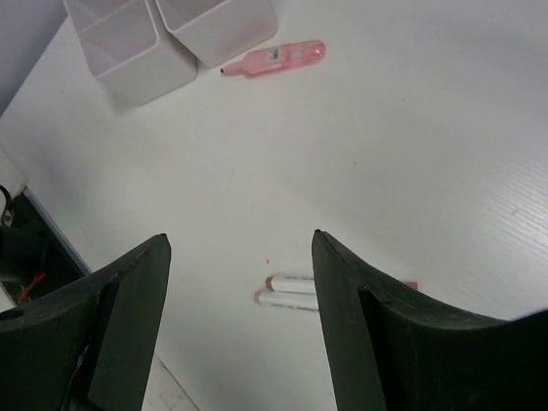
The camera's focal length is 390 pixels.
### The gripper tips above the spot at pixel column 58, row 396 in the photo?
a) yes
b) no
a

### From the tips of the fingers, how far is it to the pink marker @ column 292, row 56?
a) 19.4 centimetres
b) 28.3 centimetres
b

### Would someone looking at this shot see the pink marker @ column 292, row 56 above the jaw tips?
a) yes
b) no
a

